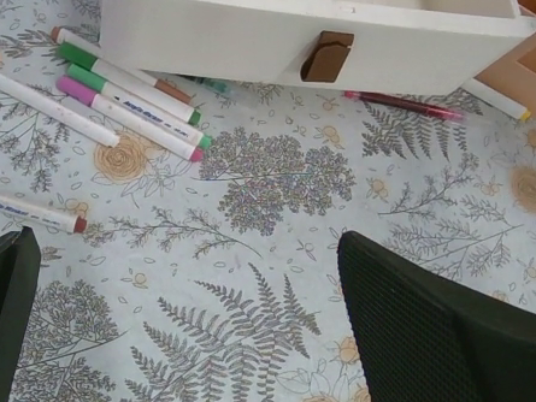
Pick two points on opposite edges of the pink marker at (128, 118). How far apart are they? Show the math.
Physical size: about 12.4 cm
Endpoints: (59, 80), (200, 158)
Size in pixels = sqrt((200 - 59)^2 + (158 - 80)^2) = 161 px
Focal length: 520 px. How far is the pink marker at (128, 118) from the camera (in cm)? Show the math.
Depth = focal length * physical size / size in pixels = 520 * 12.4 / 161 = 40.0 cm
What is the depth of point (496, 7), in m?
0.331
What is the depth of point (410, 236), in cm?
41.9
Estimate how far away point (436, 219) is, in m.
0.430
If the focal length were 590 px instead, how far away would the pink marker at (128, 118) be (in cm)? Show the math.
Depth = focal length * physical size / size in pixels = 590 * 12.4 / 161 = 45.4 cm
